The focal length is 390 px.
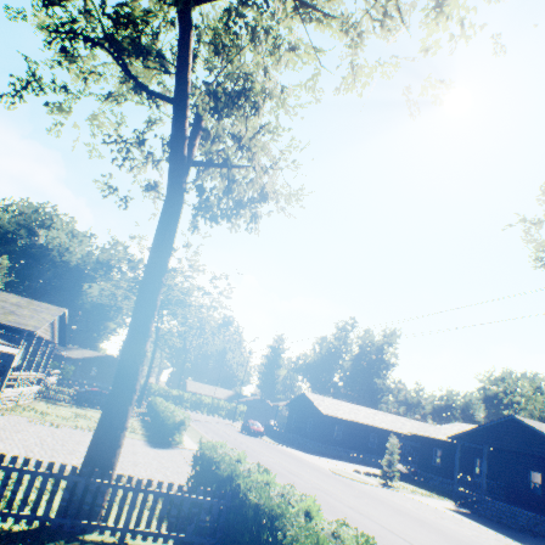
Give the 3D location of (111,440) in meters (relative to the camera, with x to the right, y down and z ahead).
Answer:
(-3.67, 3.87, 8.70)

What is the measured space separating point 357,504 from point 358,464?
25883 mm

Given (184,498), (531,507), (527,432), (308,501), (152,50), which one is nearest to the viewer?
(308,501)

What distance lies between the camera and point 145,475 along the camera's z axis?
14.3 m

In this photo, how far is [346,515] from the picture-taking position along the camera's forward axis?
610 inches

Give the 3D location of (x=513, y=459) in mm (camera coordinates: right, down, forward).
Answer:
(19153, 14902, 30101)

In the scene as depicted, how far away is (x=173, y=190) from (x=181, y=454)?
16.0 meters

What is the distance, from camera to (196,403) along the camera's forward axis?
7201 centimetres

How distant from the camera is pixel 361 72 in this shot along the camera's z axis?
1086cm

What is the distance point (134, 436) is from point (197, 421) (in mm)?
26303

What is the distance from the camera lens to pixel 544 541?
808 inches

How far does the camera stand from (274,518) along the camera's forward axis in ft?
22.5

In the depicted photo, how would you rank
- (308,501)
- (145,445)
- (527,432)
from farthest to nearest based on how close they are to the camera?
(527,432)
(145,445)
(308,501)

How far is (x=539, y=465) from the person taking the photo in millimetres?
28183

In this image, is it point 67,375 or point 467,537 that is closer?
point 467,537

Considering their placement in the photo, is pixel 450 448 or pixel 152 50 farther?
pixel 450 448

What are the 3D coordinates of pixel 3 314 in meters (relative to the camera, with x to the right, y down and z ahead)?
(-15.36, 2.47, 22.14)

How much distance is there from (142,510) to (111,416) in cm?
216

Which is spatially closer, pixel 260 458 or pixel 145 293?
pixel 145 293

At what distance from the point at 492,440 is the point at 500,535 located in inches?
346

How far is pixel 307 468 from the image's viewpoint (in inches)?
1078

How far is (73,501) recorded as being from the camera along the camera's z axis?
795 centimetres

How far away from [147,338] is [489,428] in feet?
90.6
